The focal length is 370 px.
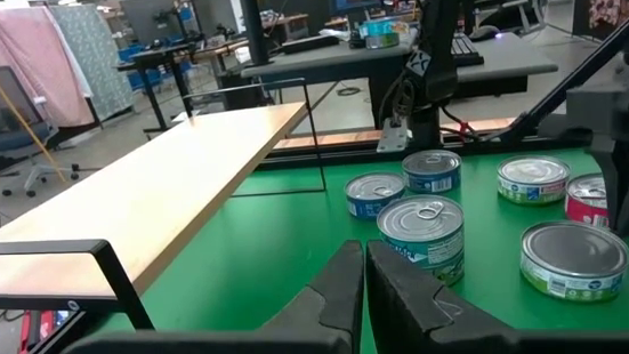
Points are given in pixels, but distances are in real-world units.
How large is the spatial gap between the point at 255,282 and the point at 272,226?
4.76 inches

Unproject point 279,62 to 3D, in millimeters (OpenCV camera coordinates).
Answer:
(-99, -325, 1067)

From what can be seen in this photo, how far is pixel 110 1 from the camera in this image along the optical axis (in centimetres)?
426.0

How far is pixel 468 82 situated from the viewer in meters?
0.871

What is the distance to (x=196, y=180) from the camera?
13.52 inches

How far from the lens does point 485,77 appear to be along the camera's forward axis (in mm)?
856

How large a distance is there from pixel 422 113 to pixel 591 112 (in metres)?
0.341

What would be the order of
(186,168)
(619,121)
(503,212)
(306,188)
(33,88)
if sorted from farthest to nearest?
(33,88), (306,188), (503,212), (186,168), (619,121)

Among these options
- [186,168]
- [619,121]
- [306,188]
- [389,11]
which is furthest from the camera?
[389,11]

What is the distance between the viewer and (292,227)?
1.708 ft

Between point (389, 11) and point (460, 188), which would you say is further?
point (389, 11)

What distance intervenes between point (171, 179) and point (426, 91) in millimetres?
403

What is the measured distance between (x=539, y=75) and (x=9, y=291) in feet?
3.313

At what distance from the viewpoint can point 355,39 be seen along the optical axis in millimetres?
1014

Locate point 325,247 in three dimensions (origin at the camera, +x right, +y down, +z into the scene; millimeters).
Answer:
(15, 88, 461)

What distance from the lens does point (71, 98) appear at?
3864mm

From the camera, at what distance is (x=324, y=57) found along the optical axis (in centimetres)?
97.4

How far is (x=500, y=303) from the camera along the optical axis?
324 mm

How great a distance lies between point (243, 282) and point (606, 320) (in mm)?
353

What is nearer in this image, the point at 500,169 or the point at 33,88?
the point at 500,169

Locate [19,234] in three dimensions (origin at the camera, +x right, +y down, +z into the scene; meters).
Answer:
(-0.238, 0.047, 0.306)

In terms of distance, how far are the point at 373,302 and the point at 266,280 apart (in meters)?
0.357

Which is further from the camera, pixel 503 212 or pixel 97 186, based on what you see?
pixel 503 212
